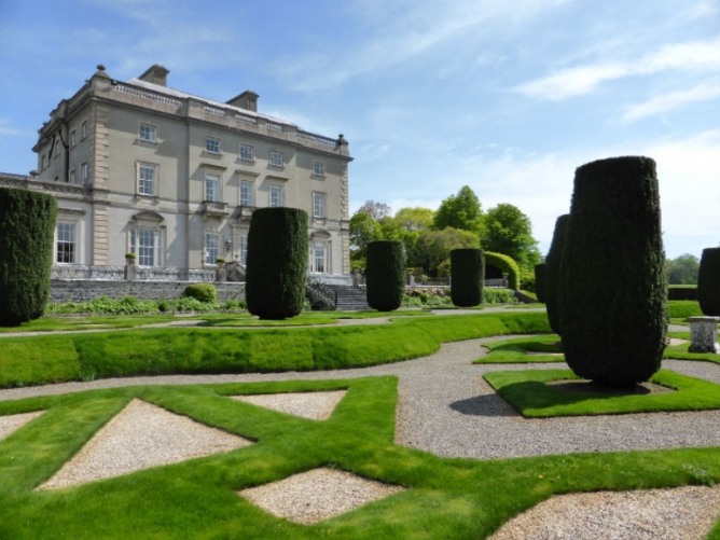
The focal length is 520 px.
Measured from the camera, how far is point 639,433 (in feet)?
20.5

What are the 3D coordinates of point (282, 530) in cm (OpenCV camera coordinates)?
(-54, 182, 366)

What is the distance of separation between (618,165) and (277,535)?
7.54 metres

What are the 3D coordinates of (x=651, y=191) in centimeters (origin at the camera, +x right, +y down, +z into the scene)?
(462, -125, 830)

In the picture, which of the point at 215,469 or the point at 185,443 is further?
the point at 185,443

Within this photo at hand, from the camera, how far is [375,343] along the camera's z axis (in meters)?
13.2

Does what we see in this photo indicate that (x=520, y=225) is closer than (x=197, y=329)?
No

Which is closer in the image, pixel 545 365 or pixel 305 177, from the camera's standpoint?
pixel 545 365

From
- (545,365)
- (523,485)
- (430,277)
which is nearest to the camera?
(523,485)

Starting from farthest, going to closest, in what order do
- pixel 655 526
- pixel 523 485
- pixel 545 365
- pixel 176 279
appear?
1. pixel 176 279
2. pixel 545 365
3. pixel 523 485
4. pixel 655 526

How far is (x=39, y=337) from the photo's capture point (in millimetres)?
10484

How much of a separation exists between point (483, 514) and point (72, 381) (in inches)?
353

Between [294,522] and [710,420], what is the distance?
19.1ft

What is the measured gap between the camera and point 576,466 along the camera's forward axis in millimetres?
4891

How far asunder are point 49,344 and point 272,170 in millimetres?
29726

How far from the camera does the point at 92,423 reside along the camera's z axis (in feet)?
21.5

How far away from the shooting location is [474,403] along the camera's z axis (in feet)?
26.1

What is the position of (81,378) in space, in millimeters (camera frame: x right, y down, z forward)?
(-5405, 2112, 10164)

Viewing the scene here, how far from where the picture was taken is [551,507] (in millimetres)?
4152

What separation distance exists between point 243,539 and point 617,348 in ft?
22.3

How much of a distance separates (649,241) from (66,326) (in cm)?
1459

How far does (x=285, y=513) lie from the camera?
4.02 meters

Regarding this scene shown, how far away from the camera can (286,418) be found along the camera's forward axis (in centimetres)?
685
